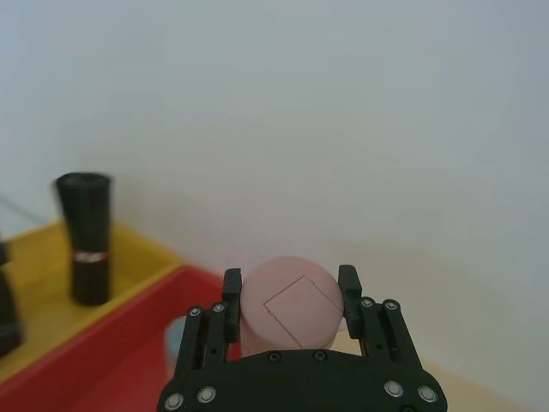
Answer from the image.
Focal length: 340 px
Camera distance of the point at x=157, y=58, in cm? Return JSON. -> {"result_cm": 36.7}
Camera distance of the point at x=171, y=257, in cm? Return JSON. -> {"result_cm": 40.7}
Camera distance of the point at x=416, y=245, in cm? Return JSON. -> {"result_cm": 30.9}
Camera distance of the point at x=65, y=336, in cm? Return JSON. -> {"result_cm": 28.1}
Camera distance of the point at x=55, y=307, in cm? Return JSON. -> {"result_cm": 38.6}
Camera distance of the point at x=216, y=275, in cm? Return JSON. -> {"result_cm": 40.4}
